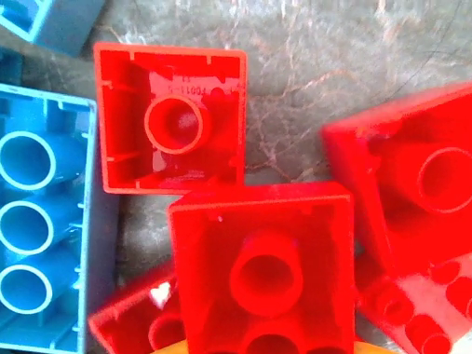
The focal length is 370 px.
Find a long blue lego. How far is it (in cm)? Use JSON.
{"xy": [47, 216], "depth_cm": 8.6}
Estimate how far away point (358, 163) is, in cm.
7.2
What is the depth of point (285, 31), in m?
0.098
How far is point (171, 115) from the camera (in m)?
0.087
